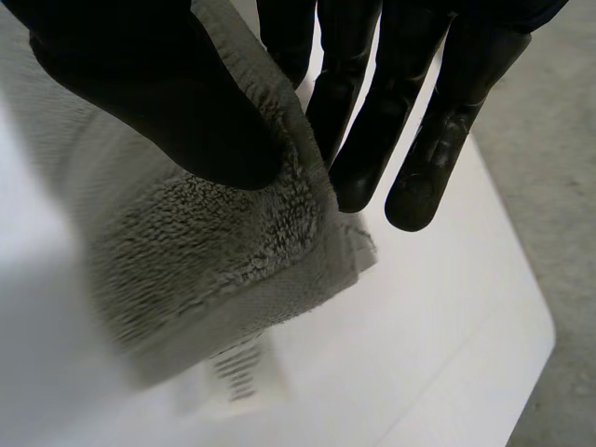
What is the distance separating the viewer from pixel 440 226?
1.793 ft

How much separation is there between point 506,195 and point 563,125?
0.137 metres

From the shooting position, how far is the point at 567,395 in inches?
25.79

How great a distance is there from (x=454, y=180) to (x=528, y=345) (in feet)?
0.941

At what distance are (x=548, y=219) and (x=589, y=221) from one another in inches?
2.17

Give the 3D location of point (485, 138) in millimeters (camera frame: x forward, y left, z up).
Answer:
(644, -337, 145)

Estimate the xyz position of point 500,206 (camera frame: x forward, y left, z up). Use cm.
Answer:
(63.8, -36.0, 2.5)

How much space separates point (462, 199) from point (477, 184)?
55mm

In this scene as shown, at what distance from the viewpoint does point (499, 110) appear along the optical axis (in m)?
0.619

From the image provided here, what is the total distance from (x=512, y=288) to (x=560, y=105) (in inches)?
11.68

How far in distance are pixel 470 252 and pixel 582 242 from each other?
0.187 m

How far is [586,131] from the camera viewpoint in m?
0.544

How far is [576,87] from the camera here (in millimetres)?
540

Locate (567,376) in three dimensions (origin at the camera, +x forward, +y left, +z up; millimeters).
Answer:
(648, -486, -279)

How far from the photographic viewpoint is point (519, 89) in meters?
0.592

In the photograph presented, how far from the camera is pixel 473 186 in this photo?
0.607 meters

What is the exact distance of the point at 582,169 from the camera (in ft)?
1.832

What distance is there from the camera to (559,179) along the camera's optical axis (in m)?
0.582
